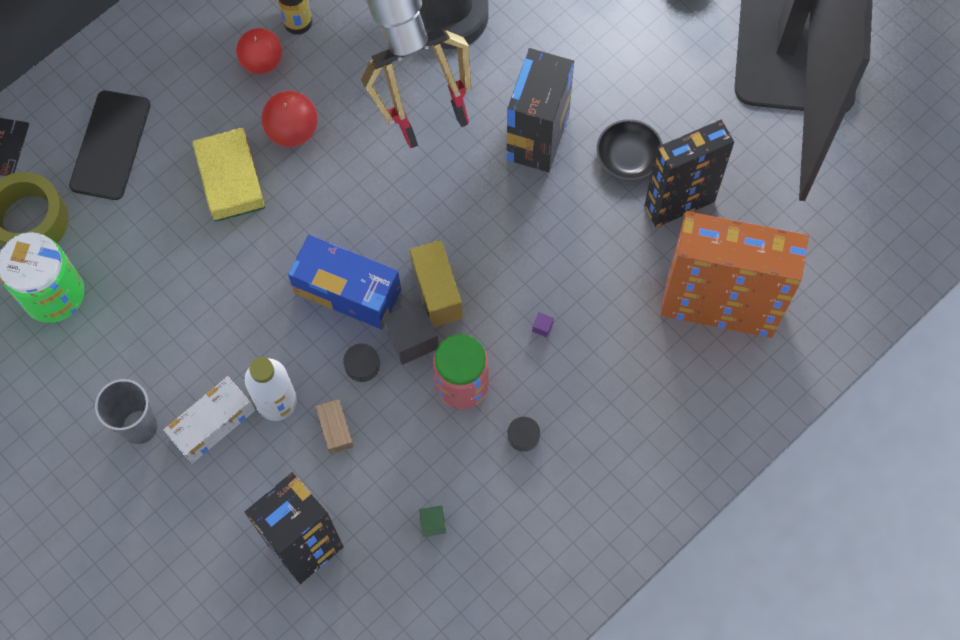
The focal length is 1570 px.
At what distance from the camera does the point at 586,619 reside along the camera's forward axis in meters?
1.988

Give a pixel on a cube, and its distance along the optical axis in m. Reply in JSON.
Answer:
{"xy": [542, 324], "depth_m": 2.096}

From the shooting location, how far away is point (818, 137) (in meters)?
1.933

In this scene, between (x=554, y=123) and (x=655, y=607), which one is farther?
(x=655, y=607)

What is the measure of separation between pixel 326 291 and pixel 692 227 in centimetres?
48.8

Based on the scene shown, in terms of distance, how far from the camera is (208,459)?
2062mm

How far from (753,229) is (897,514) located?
40.03 inches

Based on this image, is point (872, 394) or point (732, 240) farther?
point (872, 394)

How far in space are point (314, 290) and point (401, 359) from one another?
0.483 ft

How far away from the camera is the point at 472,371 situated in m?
1.976

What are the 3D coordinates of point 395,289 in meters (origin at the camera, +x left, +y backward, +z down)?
(0.113, -2.098, -0.041)

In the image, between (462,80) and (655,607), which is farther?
(655,607)

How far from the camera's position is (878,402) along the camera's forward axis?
2.814m

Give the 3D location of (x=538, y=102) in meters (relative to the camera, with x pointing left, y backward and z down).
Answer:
(-0.076, -2.053, -0.284)

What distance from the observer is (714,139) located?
78.63 inches

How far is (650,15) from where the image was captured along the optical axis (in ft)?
7.463

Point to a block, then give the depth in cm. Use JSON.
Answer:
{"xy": [436, 283], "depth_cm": 207.0}

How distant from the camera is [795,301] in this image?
2127 mm

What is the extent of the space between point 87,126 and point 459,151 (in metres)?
0.526
